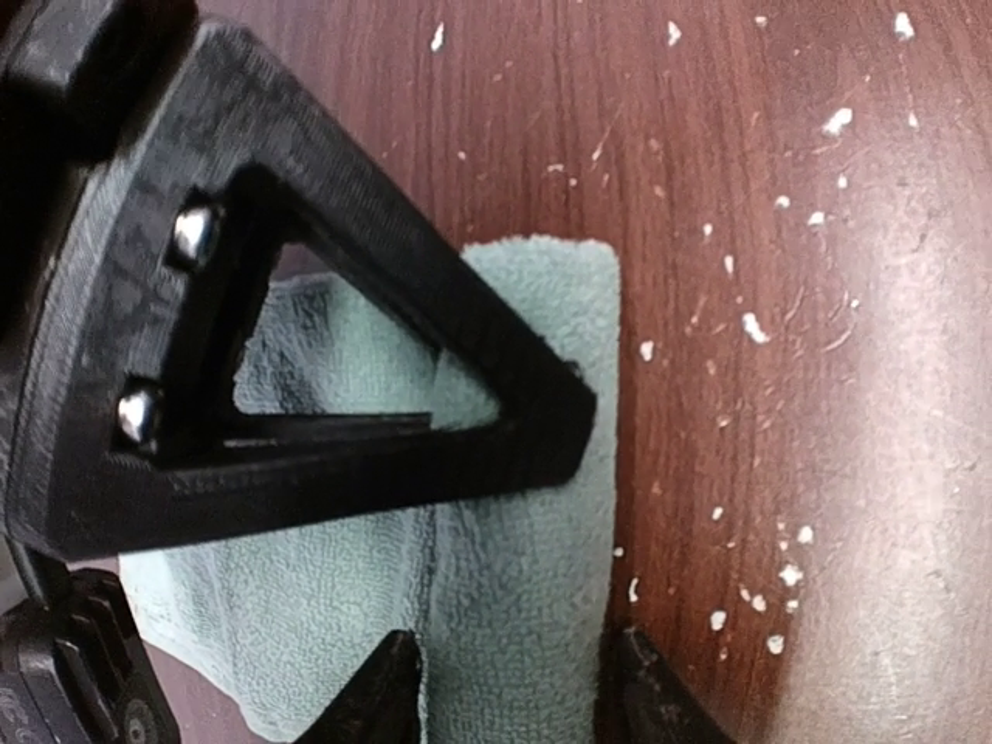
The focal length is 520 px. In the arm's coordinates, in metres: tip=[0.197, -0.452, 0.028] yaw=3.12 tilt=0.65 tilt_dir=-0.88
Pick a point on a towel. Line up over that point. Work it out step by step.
Towel: at (498, 582)
Going straight down, the gripper lands at: (514, 658)
Gap right in the image ≈ -0.001 m
Gap up in the image ≈ 0.017 m
Image right, in the arm's axes = (cos(yaw), sin(yaw)) = (cos(3.12), sin(3.12)) = (-1.000, 0.022)
Image up, in the arm's axes = (-sin(yaw), cos(yaw)) = (-0.022, -1.000)
Move = gap right * image right + gap up * image up = -0.001 * (-1.000, 0.022) + 0.017 * (-0.022, -1.000) = (0.001, -0.017) m
New position = tip + move = (0.197, -0.452) + (0.001, -0.017) = (0.198, -0.469) m
Distance to move = sqrt(0.001^2 + (-0.017)^2) = 0.017 m
Lined up before moving (within 0.02 m)? 0.017 < 0.02, so yes
